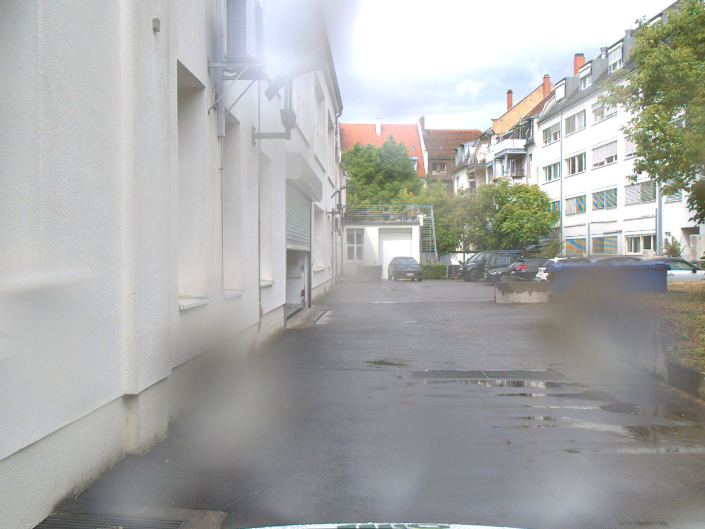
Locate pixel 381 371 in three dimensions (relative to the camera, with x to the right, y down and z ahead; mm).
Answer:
(421, 1477, 10346)

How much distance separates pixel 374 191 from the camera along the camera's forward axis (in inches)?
3124

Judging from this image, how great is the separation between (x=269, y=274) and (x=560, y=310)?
599 cm

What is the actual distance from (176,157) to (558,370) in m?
6.31

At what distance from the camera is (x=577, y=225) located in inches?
2146

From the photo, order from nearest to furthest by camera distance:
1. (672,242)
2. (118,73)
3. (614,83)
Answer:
1. (118,73)
2. (614,83)
3. (672,242)

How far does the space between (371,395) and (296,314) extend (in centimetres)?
1134

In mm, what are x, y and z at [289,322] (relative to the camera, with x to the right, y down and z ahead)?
(-1528, 1338, 17358)

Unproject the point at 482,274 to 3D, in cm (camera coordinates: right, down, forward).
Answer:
(803, 61, 4386)

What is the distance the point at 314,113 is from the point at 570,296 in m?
14.9

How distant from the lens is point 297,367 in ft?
34.6

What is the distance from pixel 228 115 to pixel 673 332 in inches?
259

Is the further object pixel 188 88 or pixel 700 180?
pixel 700 180

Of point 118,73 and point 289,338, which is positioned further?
point 289,338

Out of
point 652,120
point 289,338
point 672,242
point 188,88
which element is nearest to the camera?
point 188,88

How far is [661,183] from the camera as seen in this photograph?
13.4 meters

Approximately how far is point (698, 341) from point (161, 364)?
22.9 ft

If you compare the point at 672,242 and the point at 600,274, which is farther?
the point at 672,242

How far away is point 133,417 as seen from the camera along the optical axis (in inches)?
212

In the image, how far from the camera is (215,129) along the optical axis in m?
8.38

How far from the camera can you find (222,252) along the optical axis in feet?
28.1

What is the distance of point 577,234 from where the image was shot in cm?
5448

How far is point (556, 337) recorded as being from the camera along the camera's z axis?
1369cm
